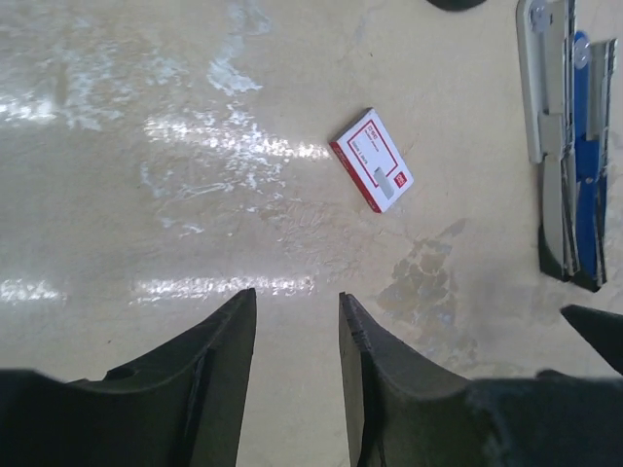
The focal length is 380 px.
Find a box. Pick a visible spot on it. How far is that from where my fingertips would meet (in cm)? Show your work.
Where the fingertips would meet: at (296, 299), depth ≈ 14.8 cm
Box: at (366, 151), depth ≈ 27.3 cm
Ahead = object depth - fingertip depth = 27.3 - 14.8 = 12.5 cm
Right of the fingertips ≈ 4.3 cm
Down from the fingertips ≈ -8.6 cm
Total distance = √(ahead² + right² + down²) = √(12.5² + 4.3² + (-8.6)²) = 15.8 cm
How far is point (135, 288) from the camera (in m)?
0.23
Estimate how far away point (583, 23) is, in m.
0.38
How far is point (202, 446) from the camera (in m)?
0.08
